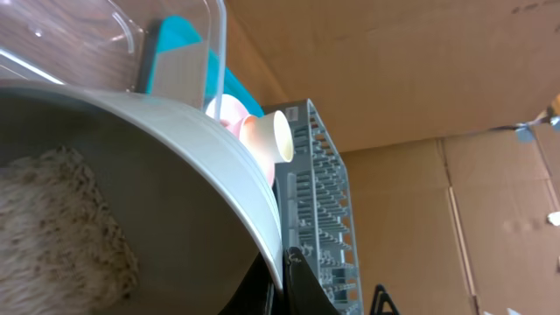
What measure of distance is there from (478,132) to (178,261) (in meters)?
1.29

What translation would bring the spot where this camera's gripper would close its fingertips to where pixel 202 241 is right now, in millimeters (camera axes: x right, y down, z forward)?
(-36, 6, 39)

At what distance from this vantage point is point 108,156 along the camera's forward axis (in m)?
0.12

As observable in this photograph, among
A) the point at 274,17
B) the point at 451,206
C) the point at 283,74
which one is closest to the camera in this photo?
the point at 274,17

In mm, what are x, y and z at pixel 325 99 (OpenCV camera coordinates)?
(131, -172, 830)

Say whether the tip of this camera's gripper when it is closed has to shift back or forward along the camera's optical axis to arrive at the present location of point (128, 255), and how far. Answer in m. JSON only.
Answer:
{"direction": "forward", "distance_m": 0.039}

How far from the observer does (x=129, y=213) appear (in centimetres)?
13.3

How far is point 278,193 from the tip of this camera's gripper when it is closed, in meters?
0.44

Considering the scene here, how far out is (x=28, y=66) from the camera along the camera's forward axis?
0.656ft

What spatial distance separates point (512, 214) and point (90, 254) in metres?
1.26

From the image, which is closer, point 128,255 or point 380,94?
point 128,255

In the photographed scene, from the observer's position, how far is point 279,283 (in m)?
0.07

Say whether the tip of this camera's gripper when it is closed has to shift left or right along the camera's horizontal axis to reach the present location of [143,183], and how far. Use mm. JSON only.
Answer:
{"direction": "left", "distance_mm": 62}

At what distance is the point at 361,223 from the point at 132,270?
1.14 metres

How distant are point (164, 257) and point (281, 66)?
2.053 ft

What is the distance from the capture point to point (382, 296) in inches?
20.67

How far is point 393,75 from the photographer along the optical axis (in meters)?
0.74

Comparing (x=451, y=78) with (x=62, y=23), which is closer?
(x=62, y=23)

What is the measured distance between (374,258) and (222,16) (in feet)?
3.56

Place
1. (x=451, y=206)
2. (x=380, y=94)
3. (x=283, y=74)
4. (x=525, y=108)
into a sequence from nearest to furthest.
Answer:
(x=283, y=74)
(x=380, y=94)
(x=525, y=108)
(x=451, y=206)

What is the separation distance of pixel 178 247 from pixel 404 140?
3.663 feet

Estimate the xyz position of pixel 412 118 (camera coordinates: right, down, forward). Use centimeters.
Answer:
(44.1, -13.3, 94.8)

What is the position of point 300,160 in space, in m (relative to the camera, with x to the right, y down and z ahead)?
(0.037, 0.004, 0.545)

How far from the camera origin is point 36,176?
10.7 centimetres

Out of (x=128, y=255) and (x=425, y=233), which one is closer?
(x=128, y=255)

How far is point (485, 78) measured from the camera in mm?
757

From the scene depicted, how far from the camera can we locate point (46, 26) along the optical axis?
217 millimetres
